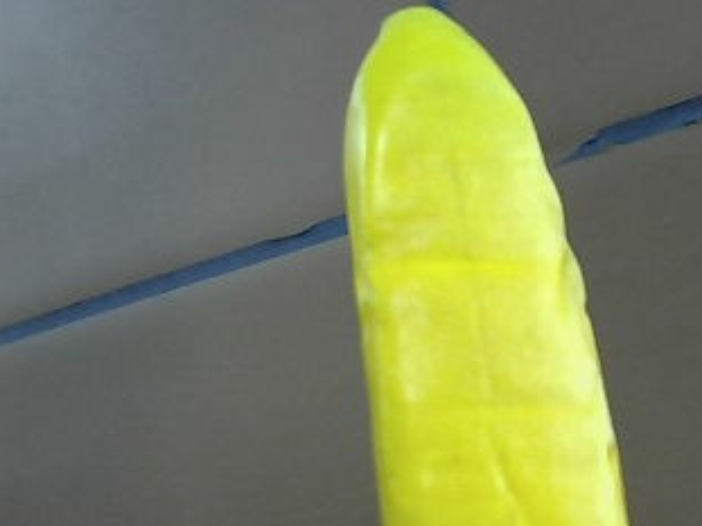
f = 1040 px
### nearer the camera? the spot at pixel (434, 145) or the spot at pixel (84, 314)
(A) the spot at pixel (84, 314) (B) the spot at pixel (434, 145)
(B)

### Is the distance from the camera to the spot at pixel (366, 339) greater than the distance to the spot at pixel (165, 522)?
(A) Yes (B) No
(B)

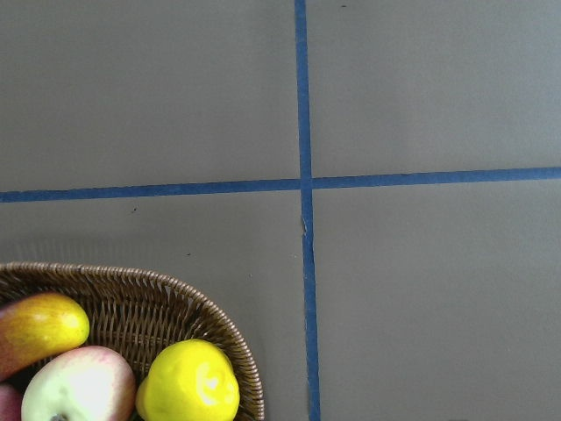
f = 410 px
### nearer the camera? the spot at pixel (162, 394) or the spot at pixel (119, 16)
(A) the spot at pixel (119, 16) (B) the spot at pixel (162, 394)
(B)

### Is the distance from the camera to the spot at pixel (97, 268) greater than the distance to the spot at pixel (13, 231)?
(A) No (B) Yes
(A)

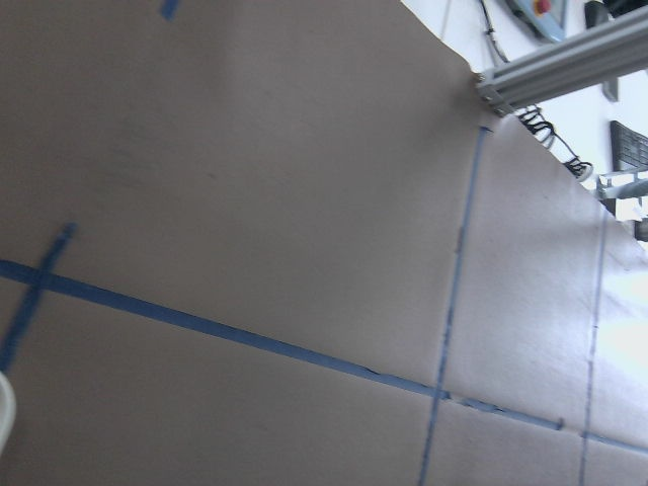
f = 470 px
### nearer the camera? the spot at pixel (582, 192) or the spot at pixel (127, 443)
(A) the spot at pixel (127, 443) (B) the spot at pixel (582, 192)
(A)

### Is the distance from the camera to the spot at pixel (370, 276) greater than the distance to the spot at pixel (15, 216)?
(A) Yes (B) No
(A)

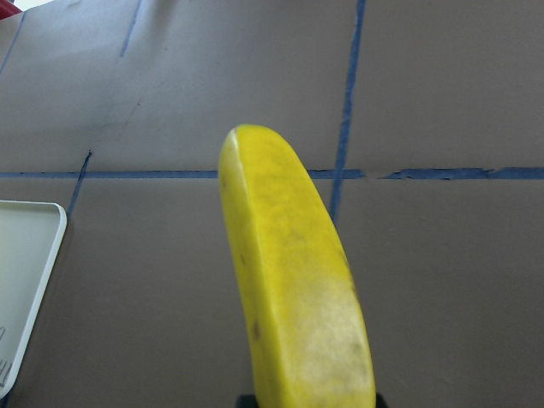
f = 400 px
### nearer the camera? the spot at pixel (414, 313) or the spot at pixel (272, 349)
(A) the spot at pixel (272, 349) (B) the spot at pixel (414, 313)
(A)

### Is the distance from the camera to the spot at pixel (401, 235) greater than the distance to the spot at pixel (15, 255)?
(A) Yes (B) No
(B)

